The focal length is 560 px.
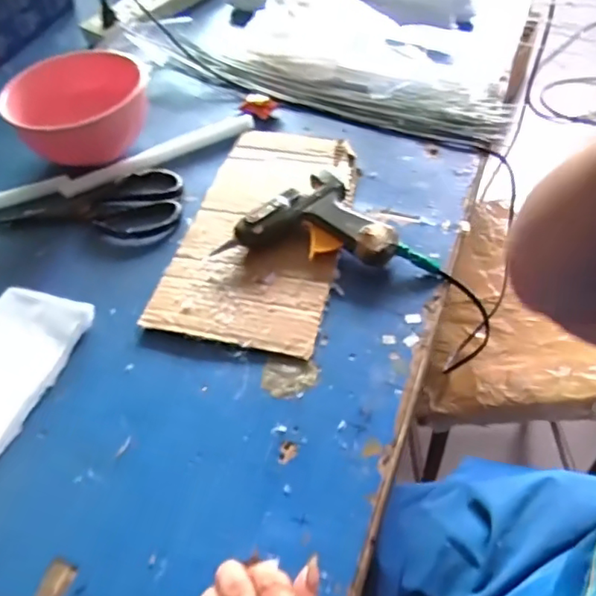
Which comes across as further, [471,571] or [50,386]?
[50,386]

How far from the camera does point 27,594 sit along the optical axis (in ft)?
1.118

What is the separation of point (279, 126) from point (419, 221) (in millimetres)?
214

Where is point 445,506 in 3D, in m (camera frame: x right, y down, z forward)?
(0.107, 0.152, 0.409)

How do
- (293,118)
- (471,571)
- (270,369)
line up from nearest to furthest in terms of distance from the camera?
1. (471,571)
2. (270,369)
3. (293,118)

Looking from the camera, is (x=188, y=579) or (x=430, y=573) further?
(x=430, y=573)

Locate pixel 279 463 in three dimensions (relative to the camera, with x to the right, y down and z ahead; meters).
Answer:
(-0.013, 0.114, 0.384)

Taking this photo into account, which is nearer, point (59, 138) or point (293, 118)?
point (59, 138)

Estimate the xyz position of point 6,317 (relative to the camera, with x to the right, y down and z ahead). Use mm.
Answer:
(-244, 17, 467)

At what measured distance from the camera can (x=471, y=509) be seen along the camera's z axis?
0.401m

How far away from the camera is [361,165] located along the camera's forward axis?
1.906ft

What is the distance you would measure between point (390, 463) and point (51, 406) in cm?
25.6

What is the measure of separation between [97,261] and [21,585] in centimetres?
27.8

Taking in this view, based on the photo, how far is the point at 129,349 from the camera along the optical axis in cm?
45.5

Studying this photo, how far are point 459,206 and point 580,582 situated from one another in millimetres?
355

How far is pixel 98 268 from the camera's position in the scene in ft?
1.682

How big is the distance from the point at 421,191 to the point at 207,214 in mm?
208

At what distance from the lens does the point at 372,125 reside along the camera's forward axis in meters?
0.623

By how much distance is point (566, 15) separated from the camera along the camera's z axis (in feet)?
5.785

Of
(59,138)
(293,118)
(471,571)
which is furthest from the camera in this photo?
(293,118)

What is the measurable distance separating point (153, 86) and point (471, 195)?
0.403 meters

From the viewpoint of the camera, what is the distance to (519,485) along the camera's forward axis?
0.413m

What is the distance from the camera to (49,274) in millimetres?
512
